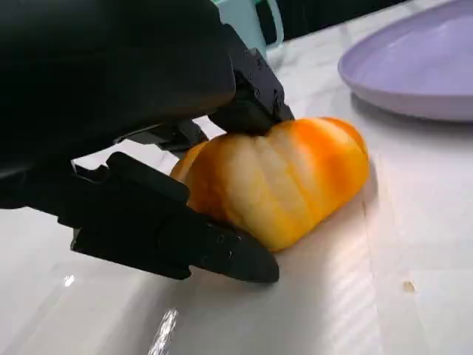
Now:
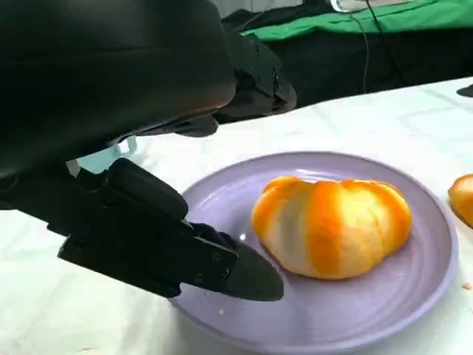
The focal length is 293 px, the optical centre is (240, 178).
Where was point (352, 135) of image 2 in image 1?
out of view
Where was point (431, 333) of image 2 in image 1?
out of view
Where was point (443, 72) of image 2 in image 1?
out of view
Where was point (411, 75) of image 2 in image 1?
out of view
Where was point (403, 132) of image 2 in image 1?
out of view
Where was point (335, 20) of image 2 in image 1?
out of view
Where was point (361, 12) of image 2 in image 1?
out of view
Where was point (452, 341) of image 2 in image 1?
out of view
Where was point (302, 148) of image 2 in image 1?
out of view
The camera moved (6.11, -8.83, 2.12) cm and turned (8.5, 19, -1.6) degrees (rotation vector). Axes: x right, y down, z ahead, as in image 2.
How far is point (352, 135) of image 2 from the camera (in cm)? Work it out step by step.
Match in image 1: out of view, so can't triangulate
Depth by eye ≈ 36.3 cm
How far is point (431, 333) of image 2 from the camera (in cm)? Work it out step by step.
Match in image 1: out of view, so can't triangulate
Depth by eye ≈ 14.7 cm
